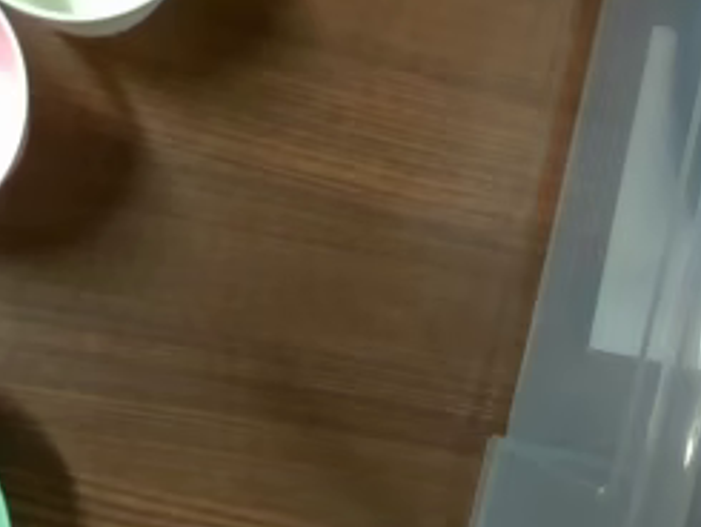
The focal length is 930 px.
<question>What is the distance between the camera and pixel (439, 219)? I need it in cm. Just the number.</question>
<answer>35</answer>
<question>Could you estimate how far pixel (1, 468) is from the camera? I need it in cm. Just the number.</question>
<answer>32</answer>
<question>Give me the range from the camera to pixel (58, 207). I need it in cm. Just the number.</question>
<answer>32</answer>
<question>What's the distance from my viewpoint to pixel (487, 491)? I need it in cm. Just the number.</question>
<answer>36</answer>
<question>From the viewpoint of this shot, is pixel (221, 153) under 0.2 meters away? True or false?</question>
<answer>false</answer>
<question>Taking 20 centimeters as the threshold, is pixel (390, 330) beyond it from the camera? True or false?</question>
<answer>true</answer>
